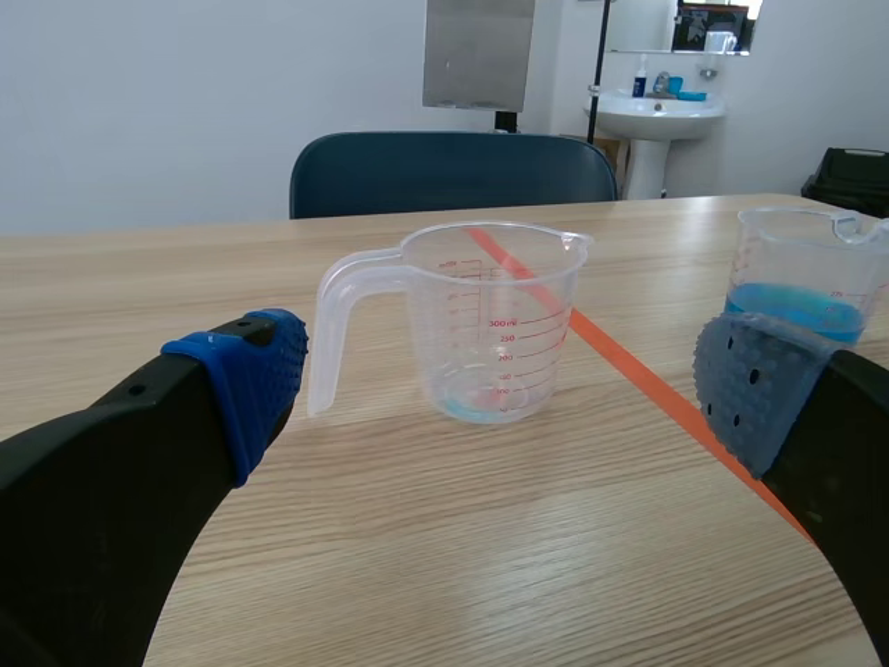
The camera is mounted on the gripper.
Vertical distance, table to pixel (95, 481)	12.7 cm
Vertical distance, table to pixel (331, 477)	0.0 cm
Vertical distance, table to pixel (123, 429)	13.0 cm
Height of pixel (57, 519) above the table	12.7 cm
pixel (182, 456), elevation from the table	11.9 cm
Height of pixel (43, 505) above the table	12.9 cm
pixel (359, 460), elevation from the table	0.0 cm
